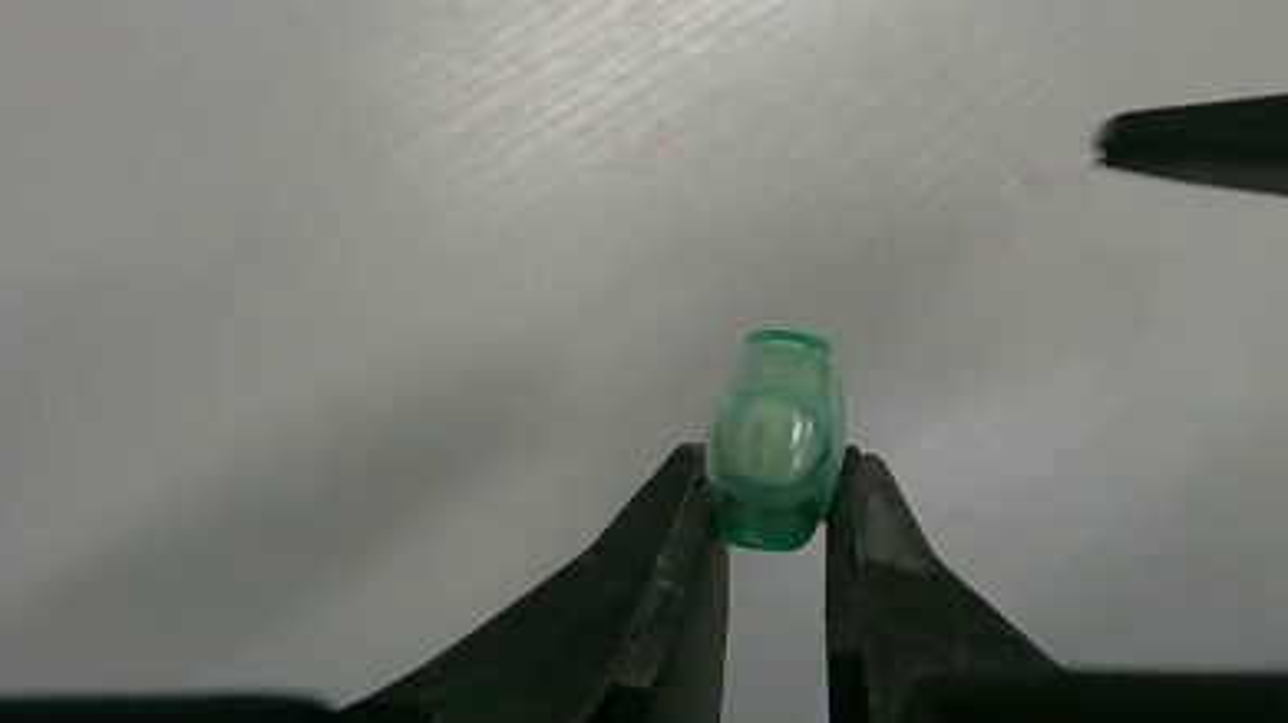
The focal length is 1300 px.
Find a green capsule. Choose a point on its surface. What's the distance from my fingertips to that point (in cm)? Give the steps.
Where the fingertips would meet: pixel (773, 476), depth ≈ 14.9 cm
Green capsule: pixel (774, 447), depth ≈ 13.2 cm
Ahead = object depth − fingertip depth = 13.2 − 14.9 = -1.7 cm
Right of the fingertips ≈ 0.1 cm
Down from the fingertips ≈ -0.5 cm
Distance = √(ahead² + right² + down²) = √((-1.7)² + 0.1² + (-0.5)²) = 1.8 cm
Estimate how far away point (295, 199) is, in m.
0.300
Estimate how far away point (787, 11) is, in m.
0.338
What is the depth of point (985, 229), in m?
0.365
